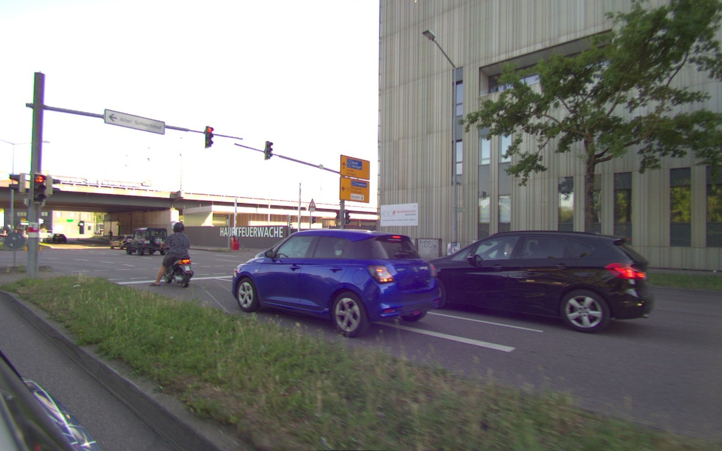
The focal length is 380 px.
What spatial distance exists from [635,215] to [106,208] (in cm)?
6445

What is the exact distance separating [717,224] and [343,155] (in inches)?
713

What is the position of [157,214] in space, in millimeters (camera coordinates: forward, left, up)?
(55656, 29305, 1385)

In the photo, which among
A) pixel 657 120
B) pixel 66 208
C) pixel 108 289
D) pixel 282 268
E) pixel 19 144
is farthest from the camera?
pixel 66 208

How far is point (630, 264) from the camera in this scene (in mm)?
5453

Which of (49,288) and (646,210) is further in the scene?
(646,210)

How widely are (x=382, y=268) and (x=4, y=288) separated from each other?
969 cm

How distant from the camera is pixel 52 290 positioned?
7.84 metres

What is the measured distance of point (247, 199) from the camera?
61246 millimetres

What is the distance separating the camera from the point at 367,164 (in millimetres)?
23201

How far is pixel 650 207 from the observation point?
60.5 ft

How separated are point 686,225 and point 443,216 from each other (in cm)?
1249

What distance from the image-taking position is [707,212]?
17093 millimetres

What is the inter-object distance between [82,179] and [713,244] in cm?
5743

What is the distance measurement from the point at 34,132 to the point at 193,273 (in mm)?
6917

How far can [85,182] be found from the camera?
150ft

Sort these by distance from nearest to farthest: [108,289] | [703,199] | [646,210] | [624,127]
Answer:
[108,289] → [624,127] → [703,199] → [646,210]

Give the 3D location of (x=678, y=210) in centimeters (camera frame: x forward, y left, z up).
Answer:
(1797, -1550, 65)

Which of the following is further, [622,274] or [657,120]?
[657,120]

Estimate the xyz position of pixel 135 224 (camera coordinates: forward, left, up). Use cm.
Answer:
(6116, 3591, -7)

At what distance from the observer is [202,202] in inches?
2259

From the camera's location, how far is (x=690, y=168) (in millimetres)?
17532
